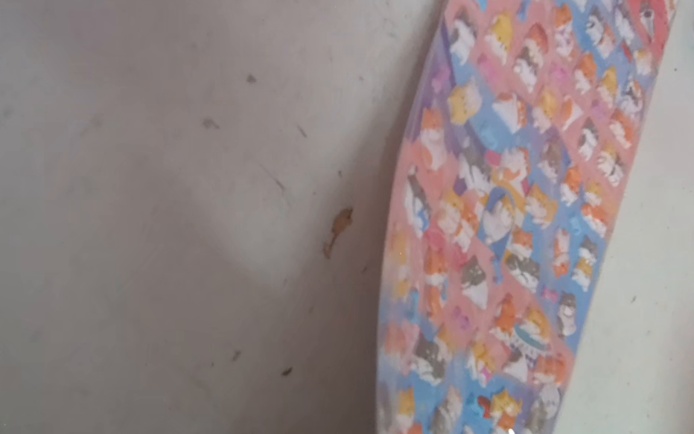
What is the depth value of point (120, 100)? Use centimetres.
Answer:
7.9 cm
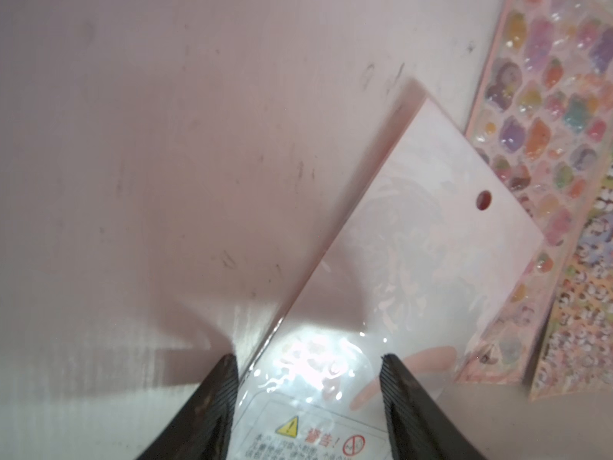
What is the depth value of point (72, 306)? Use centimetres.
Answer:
7.7 cm
